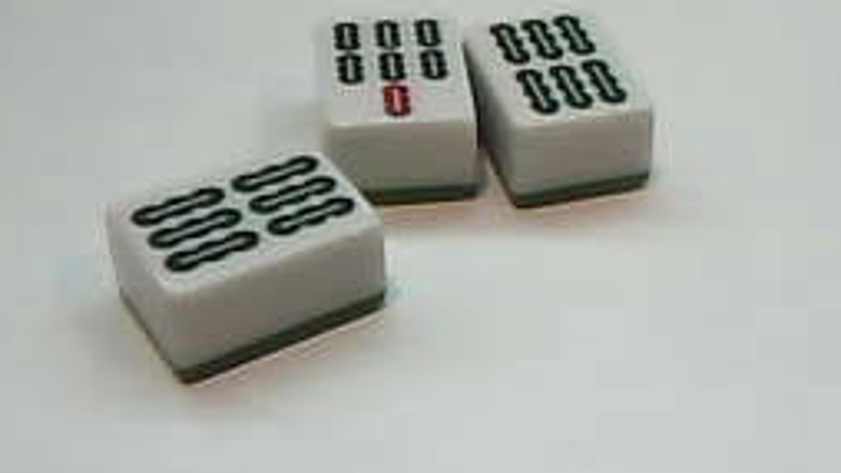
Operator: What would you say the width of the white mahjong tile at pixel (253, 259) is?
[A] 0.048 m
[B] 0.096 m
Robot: [A]
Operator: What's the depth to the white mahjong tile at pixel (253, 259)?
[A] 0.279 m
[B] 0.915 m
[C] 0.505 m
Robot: [A]
